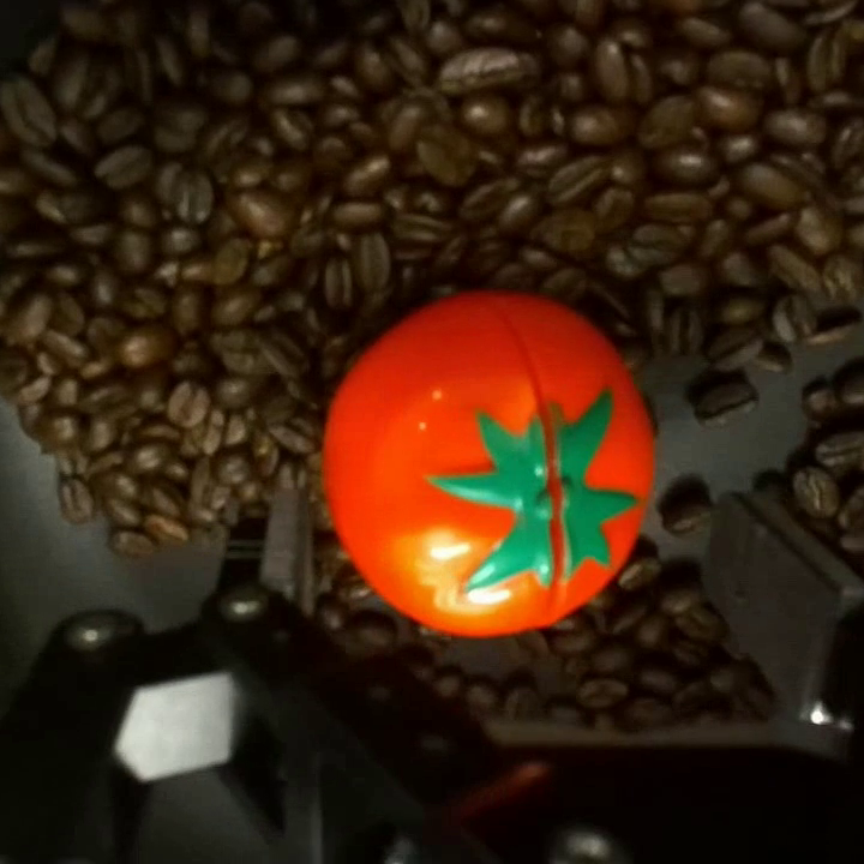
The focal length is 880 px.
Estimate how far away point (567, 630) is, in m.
0.188
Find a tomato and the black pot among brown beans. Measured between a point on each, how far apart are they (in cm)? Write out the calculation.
Tomato: at (478, 468), depth ~ 13.4 cm
Black pot among brown beans: at (250, 216), depth ~ 15.9 cm
Gap in the image plane ~ 5.8 cm
Depth gap = 15.9 - 13.4 = 2.5 cm
Total distance = sqrt(gap in the image plane**2 + depth gap**2) = sqrt(5.8**2 + 2.5**2) = 6.3 cm
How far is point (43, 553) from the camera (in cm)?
19.5
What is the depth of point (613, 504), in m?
0.140
